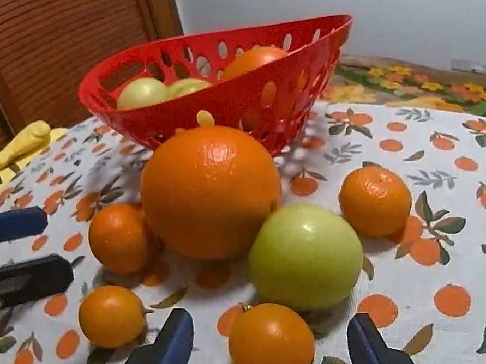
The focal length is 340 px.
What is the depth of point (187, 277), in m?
0.199
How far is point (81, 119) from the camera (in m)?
0.930
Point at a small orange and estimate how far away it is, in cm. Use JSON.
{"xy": [271, 344], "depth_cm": 12.4}
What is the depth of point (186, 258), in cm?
21.1
